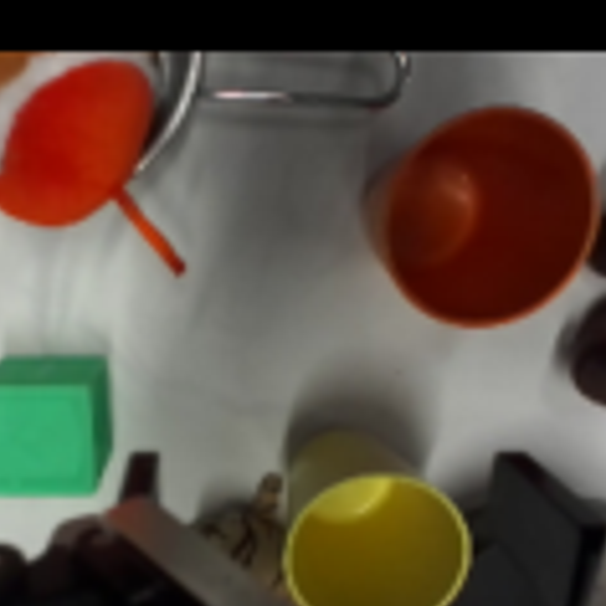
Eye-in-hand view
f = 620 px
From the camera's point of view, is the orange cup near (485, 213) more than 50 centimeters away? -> No
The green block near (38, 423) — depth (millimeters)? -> About 273 millimeters
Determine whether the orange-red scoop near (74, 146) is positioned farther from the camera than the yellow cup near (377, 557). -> No
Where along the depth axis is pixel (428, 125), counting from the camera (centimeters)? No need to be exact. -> About 33 centimeters
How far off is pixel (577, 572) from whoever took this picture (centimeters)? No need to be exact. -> About 12 centimeters
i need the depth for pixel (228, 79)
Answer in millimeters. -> About 309 millimeters
